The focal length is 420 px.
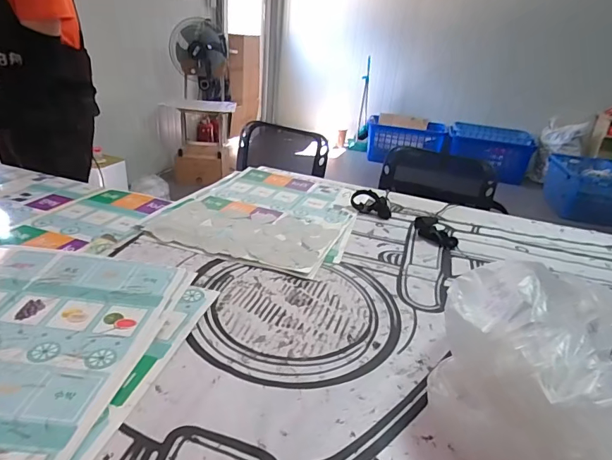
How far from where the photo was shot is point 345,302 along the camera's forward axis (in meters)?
0.74

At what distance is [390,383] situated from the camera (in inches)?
22.80

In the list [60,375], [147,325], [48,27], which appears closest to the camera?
[60,375]

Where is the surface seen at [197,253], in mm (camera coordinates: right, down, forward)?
(-216, 47, 839)

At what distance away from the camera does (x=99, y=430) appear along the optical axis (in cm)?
47.6

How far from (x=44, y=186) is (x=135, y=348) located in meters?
0.72

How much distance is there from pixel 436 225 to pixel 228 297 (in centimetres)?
56.5

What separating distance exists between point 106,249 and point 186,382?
39.6 cm

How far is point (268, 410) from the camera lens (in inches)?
20.50

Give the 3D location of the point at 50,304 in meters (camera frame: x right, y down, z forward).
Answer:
(-0.402, 0.117, 0.661)

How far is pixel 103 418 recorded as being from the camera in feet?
1.61

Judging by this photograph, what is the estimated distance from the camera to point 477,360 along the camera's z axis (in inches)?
18.94

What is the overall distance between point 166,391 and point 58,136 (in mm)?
1117

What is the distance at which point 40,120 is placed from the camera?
4.274 ft

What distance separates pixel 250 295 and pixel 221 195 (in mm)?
456

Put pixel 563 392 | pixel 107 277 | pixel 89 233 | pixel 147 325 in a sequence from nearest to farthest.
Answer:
1. pixel 563 392
2. pixel 147 325
3. pixel 107 277
4. pixel 89 233

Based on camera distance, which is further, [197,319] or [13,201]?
[13,201]

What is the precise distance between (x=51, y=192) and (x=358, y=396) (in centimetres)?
92.8

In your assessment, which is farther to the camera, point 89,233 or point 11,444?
point 89,233

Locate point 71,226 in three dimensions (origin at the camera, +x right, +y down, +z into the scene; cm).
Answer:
(-50.4, -0.7, 90.4)

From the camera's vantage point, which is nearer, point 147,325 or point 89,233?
point 147,325

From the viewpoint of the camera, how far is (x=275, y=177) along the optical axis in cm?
123.9

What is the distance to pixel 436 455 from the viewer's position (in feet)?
1.58
